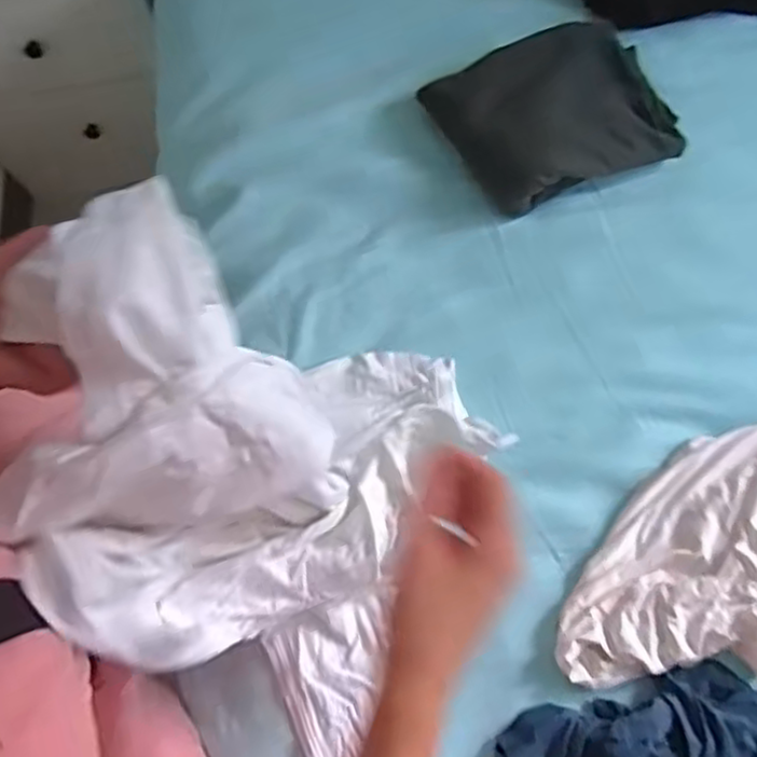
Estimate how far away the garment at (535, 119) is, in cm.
87.3
